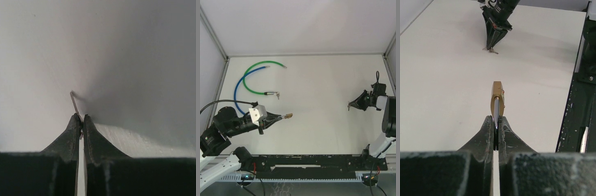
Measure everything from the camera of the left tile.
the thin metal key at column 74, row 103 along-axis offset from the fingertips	0.5 in
